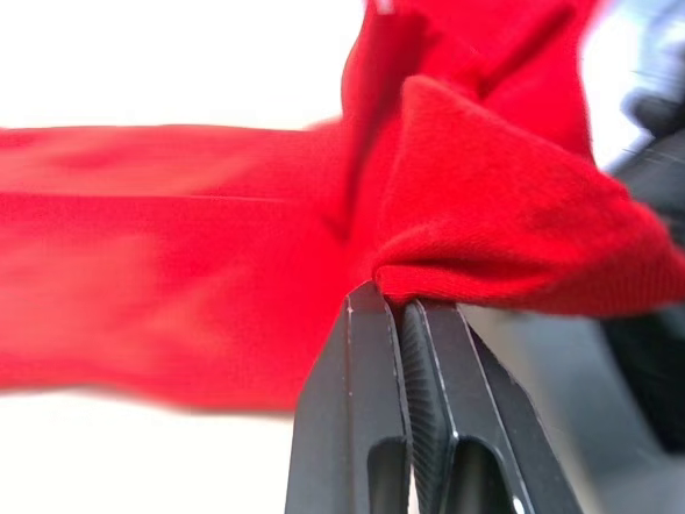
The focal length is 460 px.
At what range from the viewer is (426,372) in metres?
0.07

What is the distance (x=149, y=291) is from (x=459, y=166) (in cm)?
14.4

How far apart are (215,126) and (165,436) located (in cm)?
16.7

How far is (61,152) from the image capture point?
0.24 metres

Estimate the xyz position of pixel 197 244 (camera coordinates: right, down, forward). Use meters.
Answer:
(-0.060, -0.005, 0.188)

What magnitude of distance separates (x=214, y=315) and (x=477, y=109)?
12.3cm

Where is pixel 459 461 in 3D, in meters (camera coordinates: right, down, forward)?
(0.015, 0.027, 0.059)

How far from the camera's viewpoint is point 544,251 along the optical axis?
0.07 metres

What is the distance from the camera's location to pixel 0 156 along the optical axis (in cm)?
23.7

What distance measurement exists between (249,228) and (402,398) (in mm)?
142

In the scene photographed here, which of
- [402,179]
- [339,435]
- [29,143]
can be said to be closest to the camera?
[339,435]

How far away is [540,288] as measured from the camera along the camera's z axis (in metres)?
0.07

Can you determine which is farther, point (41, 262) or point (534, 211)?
point (41, 262)

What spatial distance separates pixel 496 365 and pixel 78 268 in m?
0.18

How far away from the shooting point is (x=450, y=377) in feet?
0.21

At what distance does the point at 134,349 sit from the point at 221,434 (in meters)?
0.05

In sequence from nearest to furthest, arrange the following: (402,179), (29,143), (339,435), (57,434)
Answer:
(339,435), (402,179), (57,434), (29,143)

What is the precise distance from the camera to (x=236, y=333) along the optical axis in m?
0.16

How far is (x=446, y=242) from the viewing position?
0.252ft

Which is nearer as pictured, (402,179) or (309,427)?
(309,427)

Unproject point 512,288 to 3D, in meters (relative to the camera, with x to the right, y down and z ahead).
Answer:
(0.027, 0.005, 0.073)

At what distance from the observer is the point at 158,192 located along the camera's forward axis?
0.22 m

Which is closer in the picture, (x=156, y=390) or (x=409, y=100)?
(x=409, y=100)
